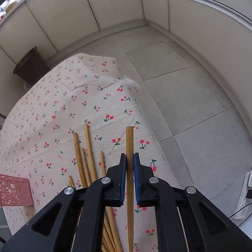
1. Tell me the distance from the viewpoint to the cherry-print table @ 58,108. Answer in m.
~0.229 meters.
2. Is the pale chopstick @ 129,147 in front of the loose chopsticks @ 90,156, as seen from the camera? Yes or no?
Yes.
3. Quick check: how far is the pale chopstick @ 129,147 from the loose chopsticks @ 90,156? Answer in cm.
~9.2 centimeters.
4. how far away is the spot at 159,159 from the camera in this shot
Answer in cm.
~16.4 centimeters.
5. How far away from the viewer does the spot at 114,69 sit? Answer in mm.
~311 millimeters.
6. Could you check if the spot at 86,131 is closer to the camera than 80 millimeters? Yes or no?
No.
